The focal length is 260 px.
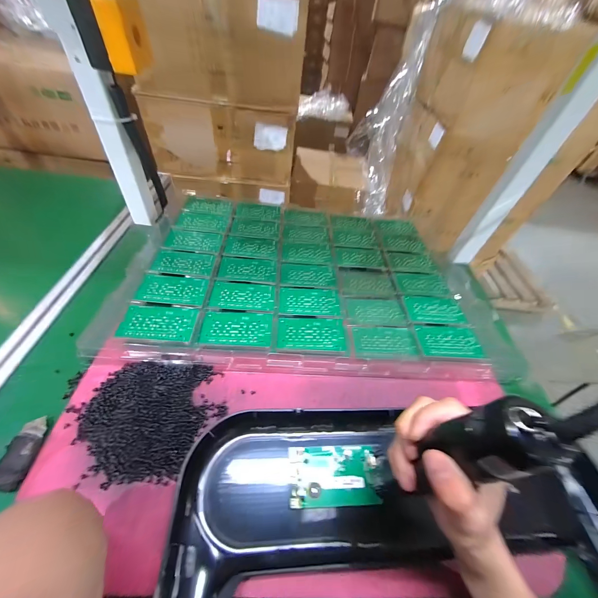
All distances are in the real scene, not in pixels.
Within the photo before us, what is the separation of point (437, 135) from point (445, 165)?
11.4 centimetres

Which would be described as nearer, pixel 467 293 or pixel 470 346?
pixel 470 346

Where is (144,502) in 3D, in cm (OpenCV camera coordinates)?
(-16.7, 22.0, 28.5)

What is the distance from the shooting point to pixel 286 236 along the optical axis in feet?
1.955

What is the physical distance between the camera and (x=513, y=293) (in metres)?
1.594

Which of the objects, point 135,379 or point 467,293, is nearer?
point 135,379

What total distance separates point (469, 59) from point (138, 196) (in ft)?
3.577

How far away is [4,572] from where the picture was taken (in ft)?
0.414

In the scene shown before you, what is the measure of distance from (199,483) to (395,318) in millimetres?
380

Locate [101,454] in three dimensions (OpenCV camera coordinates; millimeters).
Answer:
(-227, 179, 304)

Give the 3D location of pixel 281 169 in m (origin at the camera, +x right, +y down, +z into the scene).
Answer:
(-0.070, -0.508, 1.037)

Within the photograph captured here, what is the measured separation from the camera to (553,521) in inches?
12.47

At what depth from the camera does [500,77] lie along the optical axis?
834 mm

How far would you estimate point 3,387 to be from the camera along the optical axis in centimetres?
35.4

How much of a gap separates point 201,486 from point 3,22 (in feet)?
5.603

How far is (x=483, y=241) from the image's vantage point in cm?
58.5

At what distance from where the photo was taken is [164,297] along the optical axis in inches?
17.17

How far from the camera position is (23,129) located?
34.68 inches

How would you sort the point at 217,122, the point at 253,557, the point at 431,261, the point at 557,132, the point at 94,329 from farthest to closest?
the point at 217,122
the point at 431,261
the point at 557,132
the point at 94,329
the point at 253,557

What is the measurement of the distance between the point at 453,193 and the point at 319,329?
1.047 metres

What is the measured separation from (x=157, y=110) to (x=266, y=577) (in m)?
1.136

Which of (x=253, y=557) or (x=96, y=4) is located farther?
(x=96, y=4)

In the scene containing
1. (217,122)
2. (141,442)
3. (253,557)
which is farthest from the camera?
(217,122)
